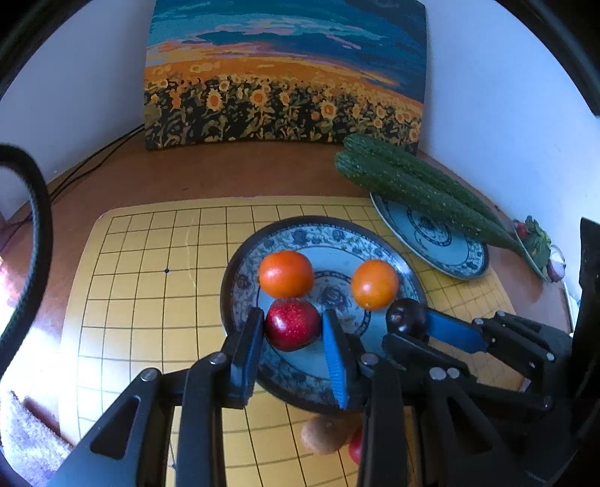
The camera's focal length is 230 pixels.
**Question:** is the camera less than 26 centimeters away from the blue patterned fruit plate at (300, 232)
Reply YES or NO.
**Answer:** YES

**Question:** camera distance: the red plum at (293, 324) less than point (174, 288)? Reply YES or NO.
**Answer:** YES

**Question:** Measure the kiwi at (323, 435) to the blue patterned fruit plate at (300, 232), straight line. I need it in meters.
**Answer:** 0.146 meters or so.

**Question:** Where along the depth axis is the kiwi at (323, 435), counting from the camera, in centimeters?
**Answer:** Estimated at 8.8 centimeters.

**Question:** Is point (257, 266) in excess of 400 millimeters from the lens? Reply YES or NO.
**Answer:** NO

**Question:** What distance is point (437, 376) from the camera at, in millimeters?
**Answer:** Roughly 60 millimeters.

